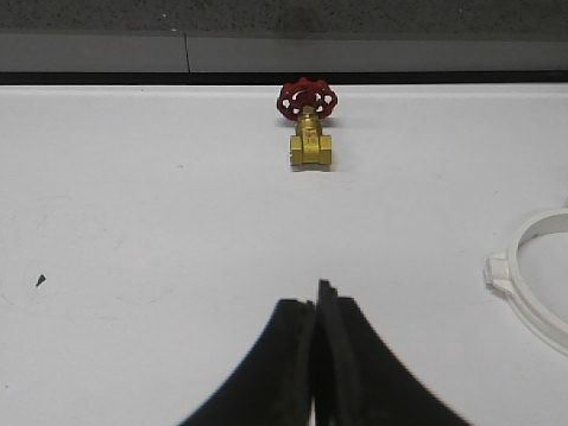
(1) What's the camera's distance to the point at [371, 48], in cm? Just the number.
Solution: 54.7
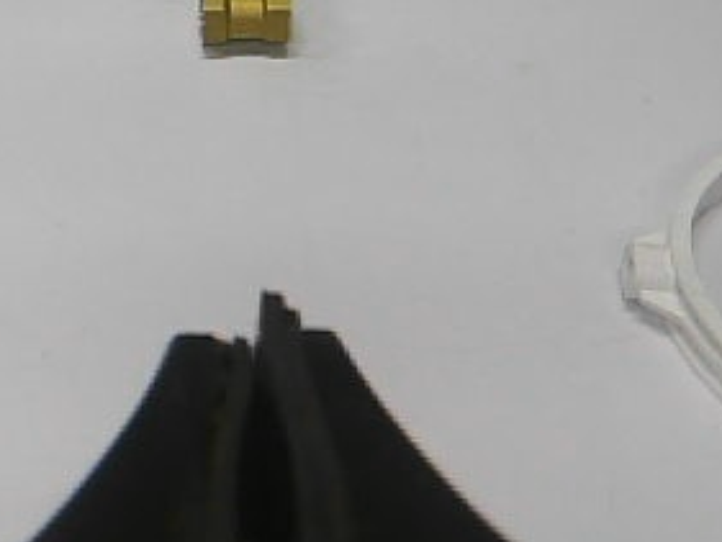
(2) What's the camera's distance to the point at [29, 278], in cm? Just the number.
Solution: 39.5
